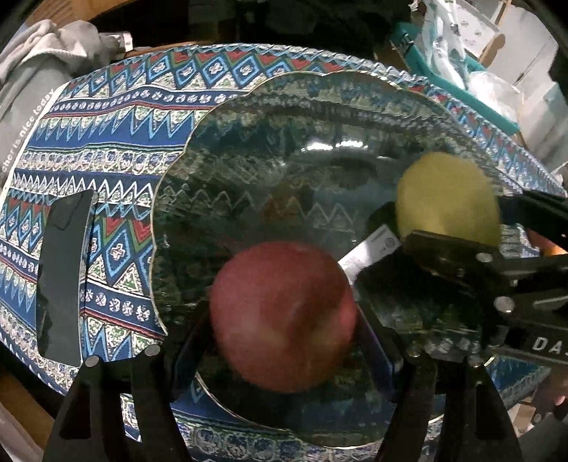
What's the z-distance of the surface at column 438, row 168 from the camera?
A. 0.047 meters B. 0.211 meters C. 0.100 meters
C
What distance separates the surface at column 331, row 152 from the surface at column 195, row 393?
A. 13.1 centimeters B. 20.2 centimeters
B
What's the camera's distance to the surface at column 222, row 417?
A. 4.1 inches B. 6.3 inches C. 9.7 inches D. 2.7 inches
A
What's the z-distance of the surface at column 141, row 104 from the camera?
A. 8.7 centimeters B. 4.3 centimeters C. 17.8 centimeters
C
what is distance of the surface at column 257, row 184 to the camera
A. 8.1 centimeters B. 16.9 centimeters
B
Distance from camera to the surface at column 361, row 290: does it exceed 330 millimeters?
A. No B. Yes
A
